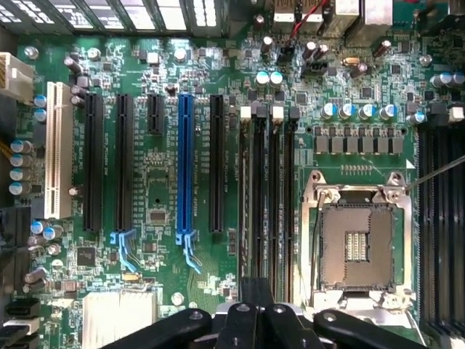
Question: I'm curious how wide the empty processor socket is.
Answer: 0.048 m

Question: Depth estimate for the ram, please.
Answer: 0.192 m

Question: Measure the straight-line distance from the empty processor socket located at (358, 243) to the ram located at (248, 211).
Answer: 0.079 m

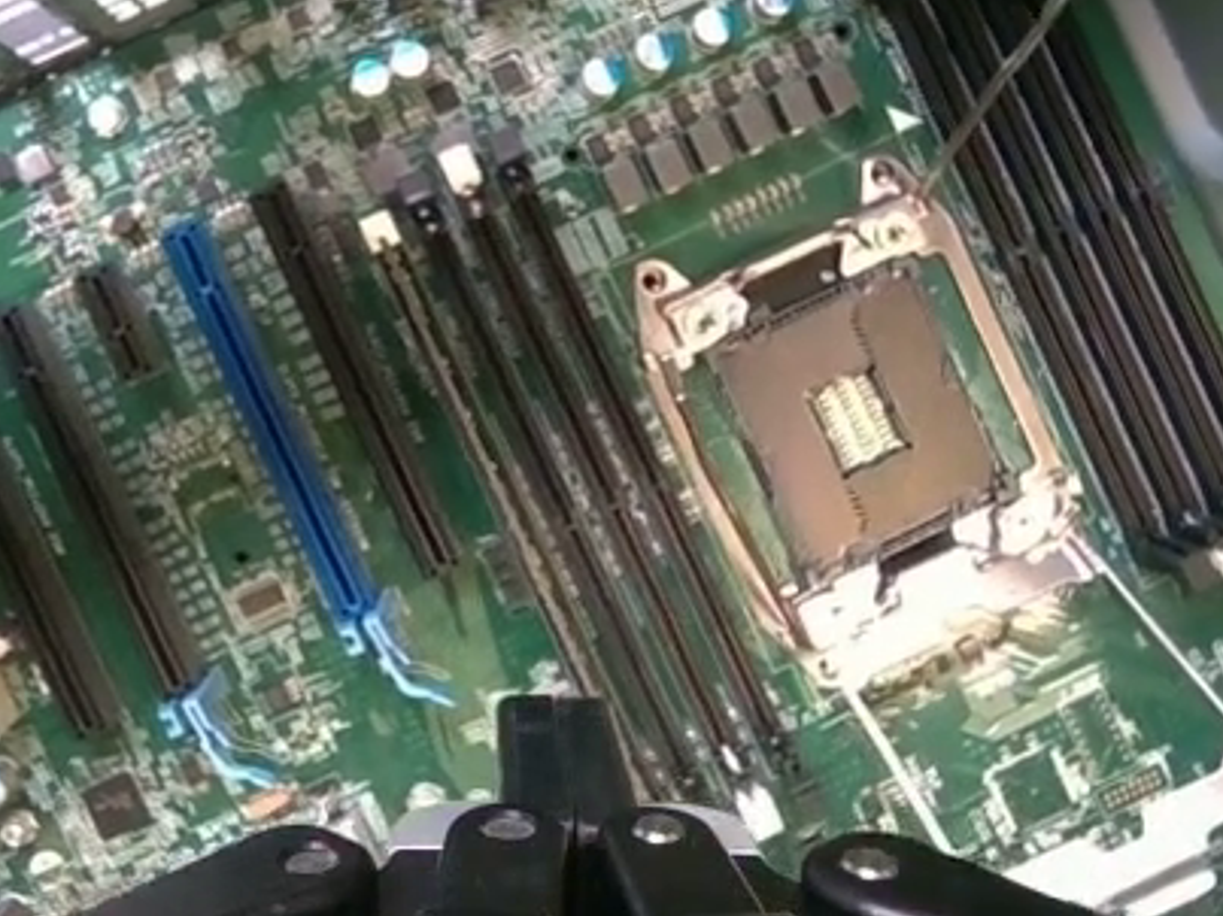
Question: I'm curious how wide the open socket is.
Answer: 0.077 m

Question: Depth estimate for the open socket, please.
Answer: 0.264 m

